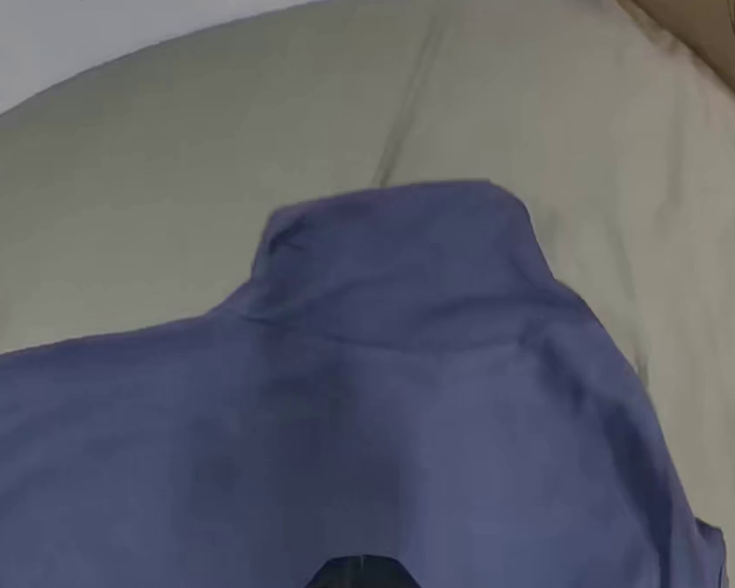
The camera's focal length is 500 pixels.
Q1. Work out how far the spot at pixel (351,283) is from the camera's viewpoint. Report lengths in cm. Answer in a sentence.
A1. The camera is 29.1 cm from the spot at pixel (351,283).

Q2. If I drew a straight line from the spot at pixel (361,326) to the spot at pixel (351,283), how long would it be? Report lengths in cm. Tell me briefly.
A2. Approximately 3.4 cm.

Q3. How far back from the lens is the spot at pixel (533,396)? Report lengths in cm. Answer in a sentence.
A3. It's about 22.4 cm away.

